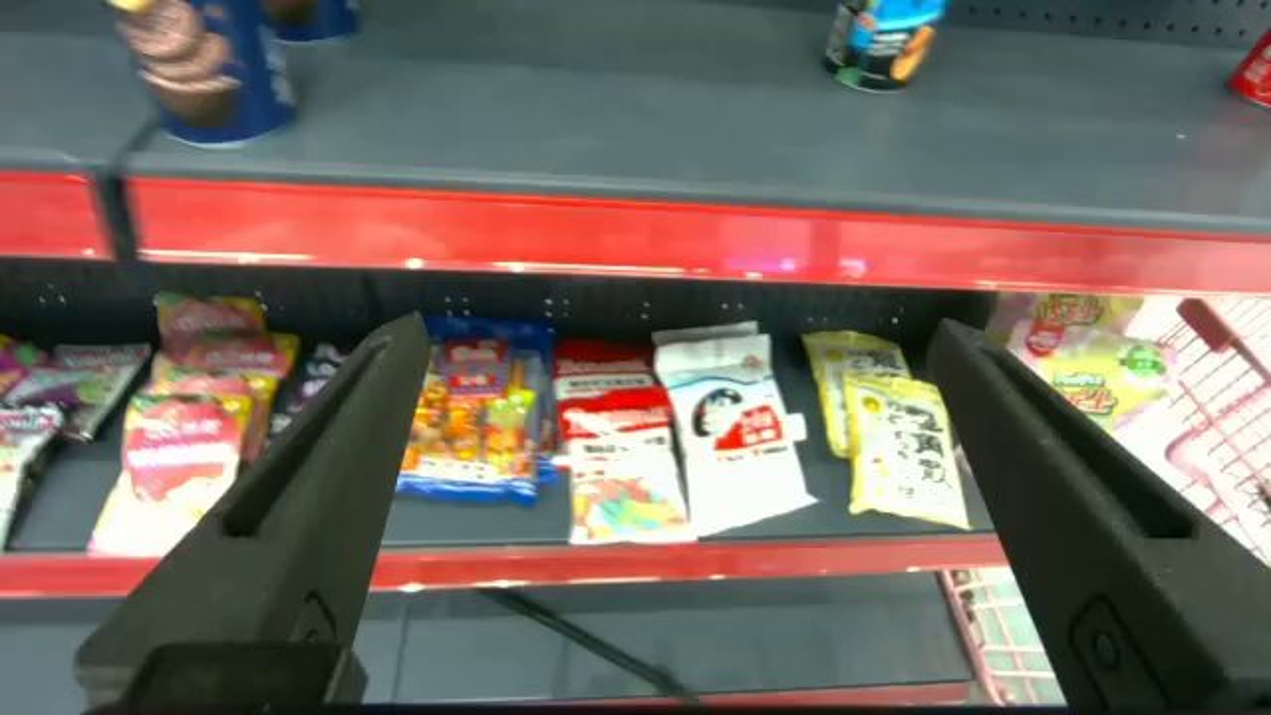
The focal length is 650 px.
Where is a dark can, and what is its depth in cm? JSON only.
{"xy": [201, 40], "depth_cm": 30.0}
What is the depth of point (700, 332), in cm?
80.1
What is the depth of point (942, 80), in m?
0.488
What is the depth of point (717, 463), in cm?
69.2
